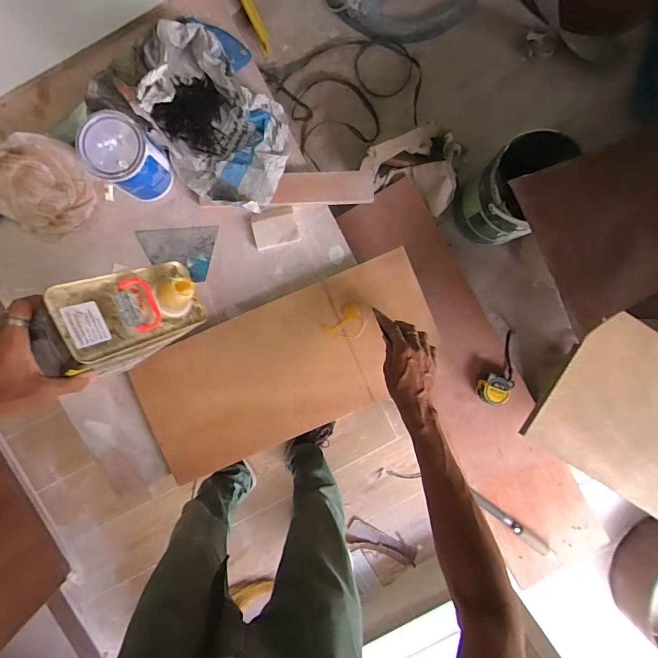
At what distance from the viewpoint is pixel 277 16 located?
88.4cm

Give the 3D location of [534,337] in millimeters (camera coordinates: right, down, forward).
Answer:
(553, 24, 1039)

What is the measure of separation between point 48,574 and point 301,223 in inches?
57.13

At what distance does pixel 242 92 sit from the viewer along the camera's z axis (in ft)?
2.045

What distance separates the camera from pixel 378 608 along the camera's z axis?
1.423 metres

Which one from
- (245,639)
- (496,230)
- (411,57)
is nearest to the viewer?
(245,639)

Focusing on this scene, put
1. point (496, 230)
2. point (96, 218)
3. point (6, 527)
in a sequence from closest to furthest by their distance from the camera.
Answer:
point (96, 218) < point (496, 230) < point (6, 527)

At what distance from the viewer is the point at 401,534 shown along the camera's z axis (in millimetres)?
1450

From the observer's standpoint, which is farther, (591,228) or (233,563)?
(233,563)

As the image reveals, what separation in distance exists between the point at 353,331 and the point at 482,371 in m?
0.357

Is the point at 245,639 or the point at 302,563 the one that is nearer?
the point at 245,639

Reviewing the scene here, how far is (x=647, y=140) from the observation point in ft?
2.193

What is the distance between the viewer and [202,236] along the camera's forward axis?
27.79 inches

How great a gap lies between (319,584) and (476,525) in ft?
1.076

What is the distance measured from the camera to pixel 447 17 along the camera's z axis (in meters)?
0.870

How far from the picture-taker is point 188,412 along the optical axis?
0.718 metres

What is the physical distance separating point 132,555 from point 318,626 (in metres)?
1.041

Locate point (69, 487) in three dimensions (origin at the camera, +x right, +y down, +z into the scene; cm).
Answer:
(-85.9, 52.5, 127.2)

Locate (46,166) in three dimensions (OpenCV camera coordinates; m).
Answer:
(-0.471, -0.272, 0.643)

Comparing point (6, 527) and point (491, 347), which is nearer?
point (491, 347)

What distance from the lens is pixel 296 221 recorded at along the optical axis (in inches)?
27.84

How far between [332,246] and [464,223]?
1.189 ft

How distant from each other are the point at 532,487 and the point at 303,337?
0.721m
